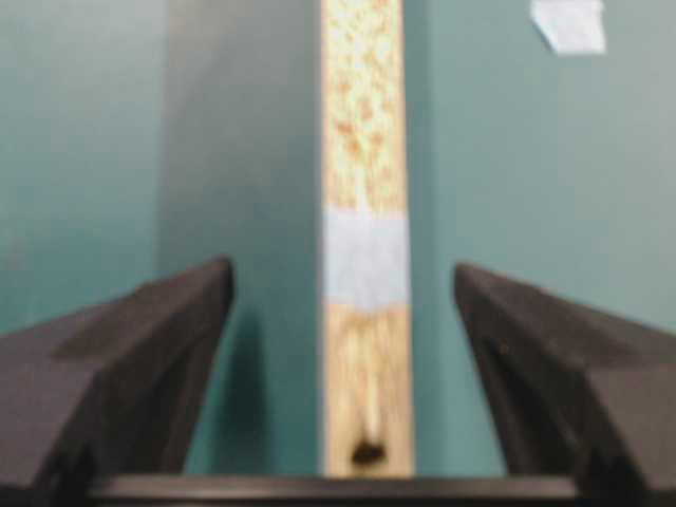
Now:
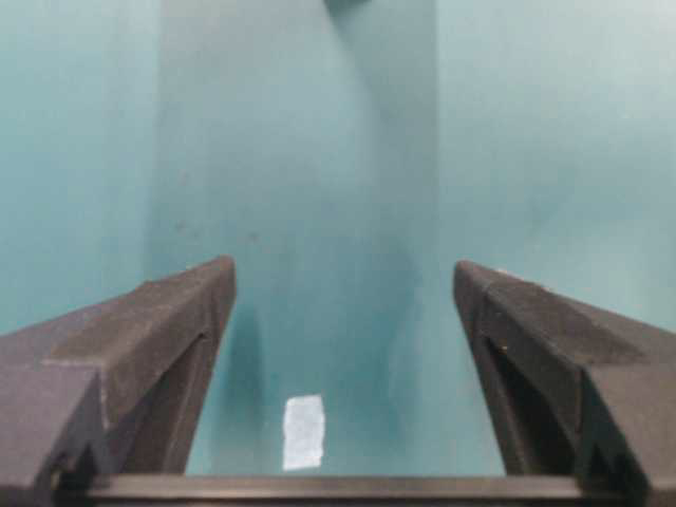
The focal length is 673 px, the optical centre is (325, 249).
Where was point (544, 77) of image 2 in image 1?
out of view
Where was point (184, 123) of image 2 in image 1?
out of view
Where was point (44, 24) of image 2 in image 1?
out of view
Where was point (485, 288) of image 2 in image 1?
on the gripper
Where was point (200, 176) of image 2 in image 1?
out of view
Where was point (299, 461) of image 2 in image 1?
out of view
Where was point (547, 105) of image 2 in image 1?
out of view
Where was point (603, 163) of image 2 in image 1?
out of view
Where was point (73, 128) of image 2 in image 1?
out of view
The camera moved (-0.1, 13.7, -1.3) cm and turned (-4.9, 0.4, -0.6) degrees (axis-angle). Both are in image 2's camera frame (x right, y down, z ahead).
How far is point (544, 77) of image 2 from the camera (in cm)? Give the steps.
Match in image 1: out of view, so can't triangulate
Depth by eye ≈ 18.9 cm
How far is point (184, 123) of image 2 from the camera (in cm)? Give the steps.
Match in image 1: out of view, so can't triangulate
Depth by eye ≈ 18.2 cm
